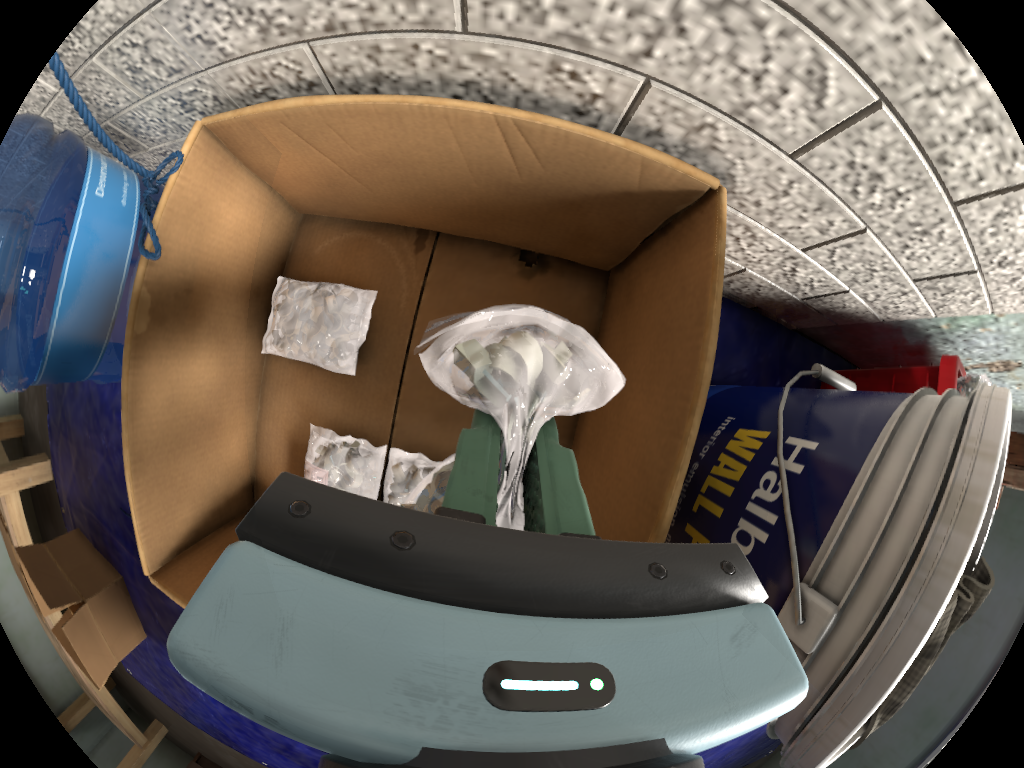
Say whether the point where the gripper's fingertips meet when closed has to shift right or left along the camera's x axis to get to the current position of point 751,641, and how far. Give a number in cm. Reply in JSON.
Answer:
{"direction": "right", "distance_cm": 4.5}

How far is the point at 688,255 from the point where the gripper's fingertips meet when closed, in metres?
0.17

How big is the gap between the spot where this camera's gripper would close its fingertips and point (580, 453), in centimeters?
21.3

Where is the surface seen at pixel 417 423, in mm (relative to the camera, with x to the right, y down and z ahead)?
(-105, 44, 368)

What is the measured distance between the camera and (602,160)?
17.7 centimetres

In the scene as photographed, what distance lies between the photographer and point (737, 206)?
0.655 ft

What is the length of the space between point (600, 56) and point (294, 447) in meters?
0.47

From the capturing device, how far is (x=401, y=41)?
0.368ft

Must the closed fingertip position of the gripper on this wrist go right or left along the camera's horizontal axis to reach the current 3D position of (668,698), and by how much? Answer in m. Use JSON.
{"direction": "right", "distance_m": 0.023}

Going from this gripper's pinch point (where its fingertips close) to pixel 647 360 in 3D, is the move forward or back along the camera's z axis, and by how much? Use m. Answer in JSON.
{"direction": "forward", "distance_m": 0.087}

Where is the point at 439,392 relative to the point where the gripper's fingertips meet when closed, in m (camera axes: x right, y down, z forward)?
(-0.080, -0.008, 0.216)

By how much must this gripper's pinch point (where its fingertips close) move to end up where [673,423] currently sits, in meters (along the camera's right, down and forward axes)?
(0.096, 0.006, 0.035)

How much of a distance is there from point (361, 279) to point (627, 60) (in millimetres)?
340

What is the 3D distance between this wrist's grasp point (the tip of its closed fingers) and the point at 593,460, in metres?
0.18

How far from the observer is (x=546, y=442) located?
0.400ft

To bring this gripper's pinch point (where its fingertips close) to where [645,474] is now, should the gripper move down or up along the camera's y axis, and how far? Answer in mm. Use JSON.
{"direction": "down", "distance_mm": 41}

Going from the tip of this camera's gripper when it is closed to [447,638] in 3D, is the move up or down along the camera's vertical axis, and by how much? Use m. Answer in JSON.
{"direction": "down", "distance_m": 0.018}

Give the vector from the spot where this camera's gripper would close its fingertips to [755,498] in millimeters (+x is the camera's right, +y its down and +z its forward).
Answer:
(165, 60, 29)

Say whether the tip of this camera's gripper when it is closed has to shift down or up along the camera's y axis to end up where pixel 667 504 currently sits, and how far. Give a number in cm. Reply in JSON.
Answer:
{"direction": "down", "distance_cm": 5.1}

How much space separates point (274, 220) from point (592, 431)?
42.3 centimetres
